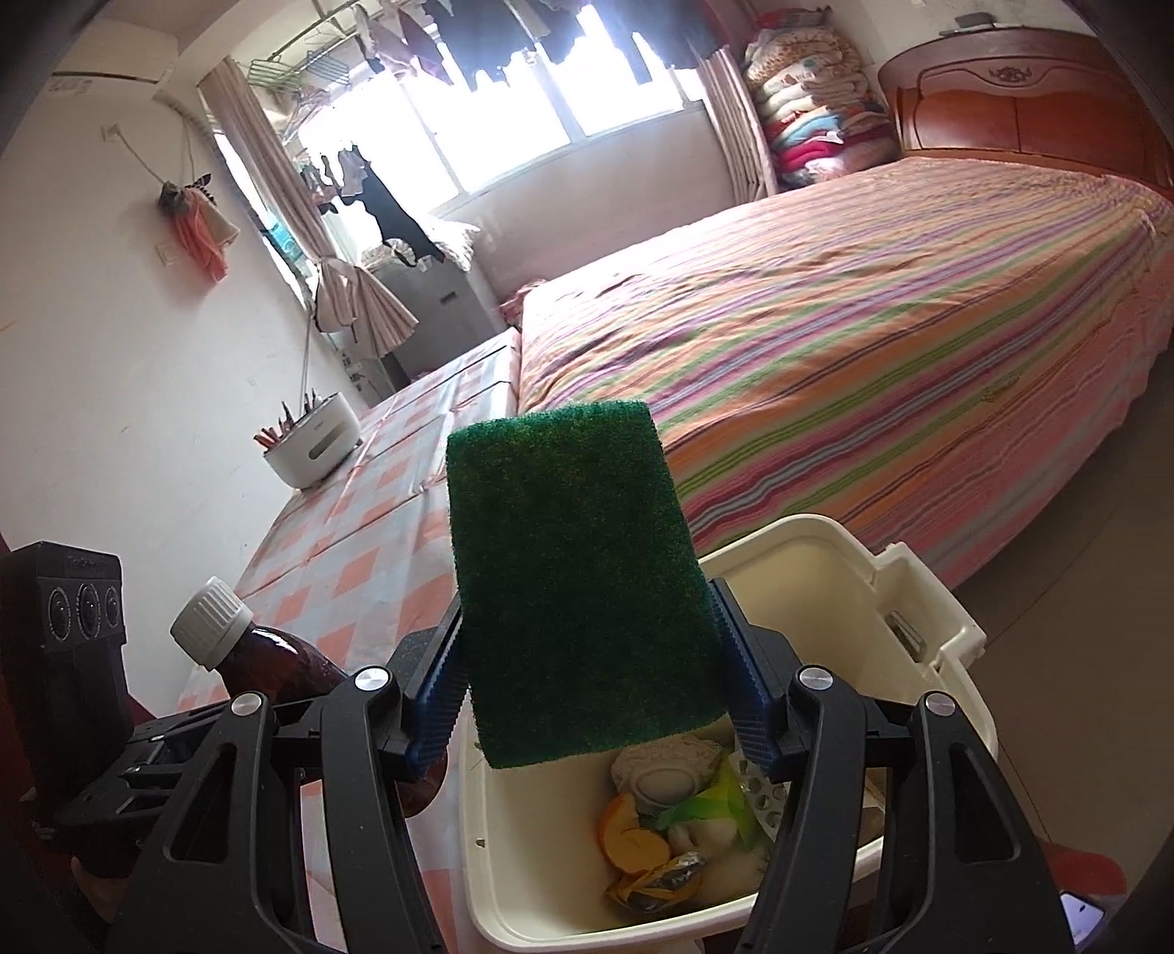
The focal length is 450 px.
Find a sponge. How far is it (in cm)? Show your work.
Location: (572, 573)
Edge pixels: (459, 603), (696, 558)
Apparent size = sqrt((696 - 459)**2 + (603 - 558)**2) = 241 px
True size ~ 5.8 cm
Distance = focal length * true size / apparent size = 450 * 5.8 / 241 = 10.8 cm
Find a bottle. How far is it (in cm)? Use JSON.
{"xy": [271, 660], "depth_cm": 11.4}
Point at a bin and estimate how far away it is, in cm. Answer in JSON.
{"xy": [946, 610], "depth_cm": 13.7}
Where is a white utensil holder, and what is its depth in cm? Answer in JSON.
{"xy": [310, 448], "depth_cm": 75.4}
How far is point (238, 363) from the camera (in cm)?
102.4
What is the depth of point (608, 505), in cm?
11.2
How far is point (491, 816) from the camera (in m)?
0.16
